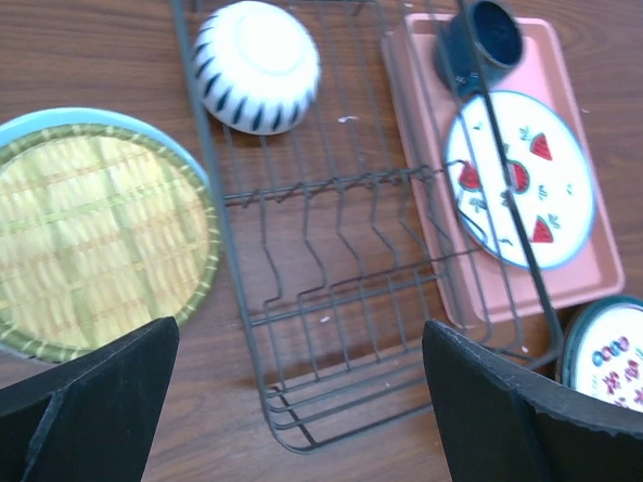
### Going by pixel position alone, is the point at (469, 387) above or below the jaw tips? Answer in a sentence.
In the camera image, the point at (469, 387) is below the jaw tips.

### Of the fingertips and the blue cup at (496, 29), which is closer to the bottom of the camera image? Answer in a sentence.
The fingertips are closer to the bottom edge than the blue cup at (496, 29).

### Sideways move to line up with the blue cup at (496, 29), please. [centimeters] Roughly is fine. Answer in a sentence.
To be in line with the blue cup at (496, 29), the fingertips should slide 20 cm to the right.

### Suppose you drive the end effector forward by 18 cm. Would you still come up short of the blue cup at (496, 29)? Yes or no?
yes

